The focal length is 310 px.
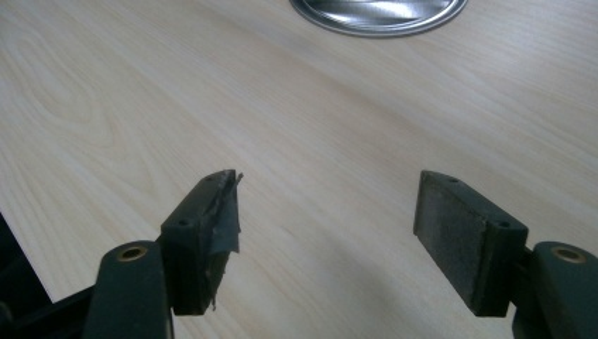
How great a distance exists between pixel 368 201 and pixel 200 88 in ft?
0.435

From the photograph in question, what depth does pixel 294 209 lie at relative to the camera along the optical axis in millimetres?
158

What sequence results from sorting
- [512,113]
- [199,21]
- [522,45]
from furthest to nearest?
[199,21] → [522,45] → [512,113]

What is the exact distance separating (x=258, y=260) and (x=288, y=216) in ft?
0.085

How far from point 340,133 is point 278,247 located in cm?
7.6

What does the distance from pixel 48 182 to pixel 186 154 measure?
8.0 cm

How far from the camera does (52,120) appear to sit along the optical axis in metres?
0.198

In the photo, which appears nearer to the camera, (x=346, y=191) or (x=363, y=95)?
(x=346, y=191)

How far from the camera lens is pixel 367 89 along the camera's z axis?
0.197 metres

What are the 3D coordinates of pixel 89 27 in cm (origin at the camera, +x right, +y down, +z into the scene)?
(-16.8, -11.4, 24.5)

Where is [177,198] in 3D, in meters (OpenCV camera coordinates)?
(-0.065, 0.016, 0.165)

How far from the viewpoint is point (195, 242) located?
66 millimetres

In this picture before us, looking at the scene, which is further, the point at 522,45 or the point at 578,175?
the point at 522,45

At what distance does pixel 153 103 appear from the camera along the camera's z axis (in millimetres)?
201

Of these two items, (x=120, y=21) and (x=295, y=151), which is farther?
(x=120, y=21)

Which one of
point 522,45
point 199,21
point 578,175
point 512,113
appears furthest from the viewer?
point 199,21

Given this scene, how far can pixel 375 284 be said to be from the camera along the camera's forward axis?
13.8cm

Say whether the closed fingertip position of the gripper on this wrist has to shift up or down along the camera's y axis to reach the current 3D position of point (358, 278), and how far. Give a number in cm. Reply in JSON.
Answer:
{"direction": "down", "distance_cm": 4.3}

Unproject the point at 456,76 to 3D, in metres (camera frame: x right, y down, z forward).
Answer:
(0.103, -0.060, 0.199)

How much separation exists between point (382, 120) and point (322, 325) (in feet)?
0.384

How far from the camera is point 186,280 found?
2.67 inches

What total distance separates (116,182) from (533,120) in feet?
0.799

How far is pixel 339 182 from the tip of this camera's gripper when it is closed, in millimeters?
54

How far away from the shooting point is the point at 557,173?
16.1 centimetres

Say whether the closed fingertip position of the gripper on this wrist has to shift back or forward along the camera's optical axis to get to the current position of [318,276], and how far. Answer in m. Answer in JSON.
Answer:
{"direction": "forward", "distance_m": 0.028}

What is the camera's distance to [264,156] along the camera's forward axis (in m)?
0.176

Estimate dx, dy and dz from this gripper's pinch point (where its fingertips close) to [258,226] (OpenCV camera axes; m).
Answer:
(-0.029, 0.022, 0.042)
